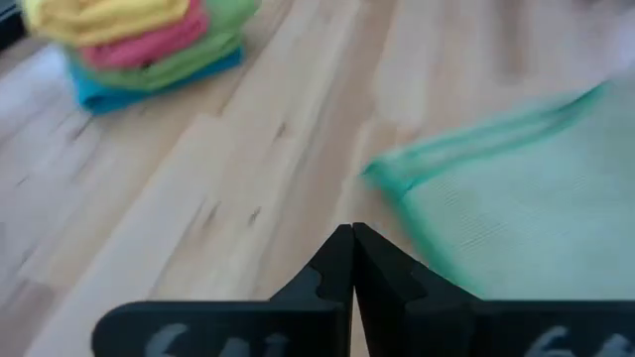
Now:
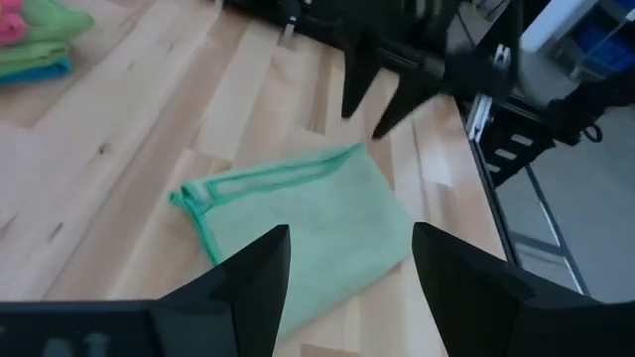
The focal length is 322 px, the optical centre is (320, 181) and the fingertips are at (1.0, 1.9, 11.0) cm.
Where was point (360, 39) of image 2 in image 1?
out of view
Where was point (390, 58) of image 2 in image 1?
out of view
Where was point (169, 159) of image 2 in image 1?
[348, 134]
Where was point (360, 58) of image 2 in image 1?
out of view
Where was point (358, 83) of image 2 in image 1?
out of view
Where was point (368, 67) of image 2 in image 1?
out of view
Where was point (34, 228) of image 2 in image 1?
[235, 213]
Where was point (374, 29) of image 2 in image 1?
out of view
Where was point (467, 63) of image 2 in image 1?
out of view
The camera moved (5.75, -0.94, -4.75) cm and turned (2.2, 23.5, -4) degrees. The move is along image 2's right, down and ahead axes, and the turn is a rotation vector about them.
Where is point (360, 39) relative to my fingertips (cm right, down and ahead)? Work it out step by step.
Same point in image 1: out of view, so can't triangulate
Depth ~ 28.1 cm
Right of the camera = (x - centre x) * depth / focal length = (360 - 320) * 28.1 / 322 = 3.5 cm
Down from the camera = (y - centre y) * depth / focal length = (39 - 181) * 28.1 / 322 = -12.4 cm
From the fingertips = (right, down, depth) - fingertips = (3.5, -12.4, 28.1) - (1.0, 1.9, 11.0) = (2.5, -14.3, 17.1) cm
Between the fingers? no
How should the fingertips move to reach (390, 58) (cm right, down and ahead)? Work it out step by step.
Same point in image 1: out of view, so can't triangulate
Depth ~ 28.7 cm
Right of the camera = (x - centre x) * depth / focal length = (390 - 320) * 28.7 / 322 = 6.2 cm
Down from the camera = (y - centre y) * depth / focal length = (58 - 181) * 28.7 / 322 = -11.0 cm
From the fingertips = (right, down, depth) - fingertips = (6.2, -11.0, 28.7) - (1.0, 1.9, 11.0) = (5.2, -12.9, 17.7) cm
Between the fingers? no
